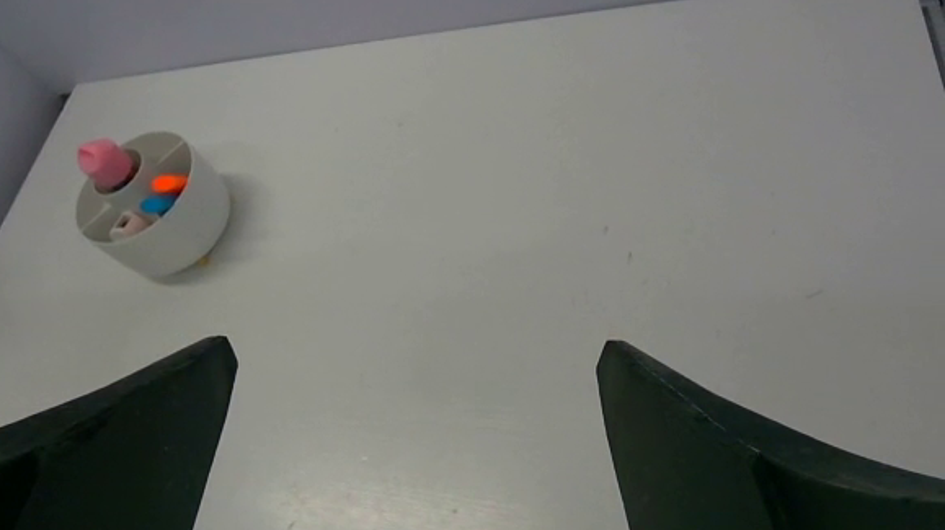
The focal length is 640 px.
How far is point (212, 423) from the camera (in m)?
0.140
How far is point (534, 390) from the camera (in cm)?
54.3
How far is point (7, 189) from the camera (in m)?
0.934
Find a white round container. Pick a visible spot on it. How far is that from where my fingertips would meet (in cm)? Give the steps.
Where the fingertips would meet: at (411, 355), depth ≈ 14.9 cm
White round container: at (178, 237), depth ≈ 66.1 cm
Forward = object depth − fingertip depth = 66.1 − 14.9 = 51.2 cm
Right of the fingertips ≈ -26.1 cm
Down from the fingertips ≈ -5.6 cm
Distance = √(forward² + right² + down²) = √(51.2² + (-26.1)² + (-5.6)²) = 57.7 cm
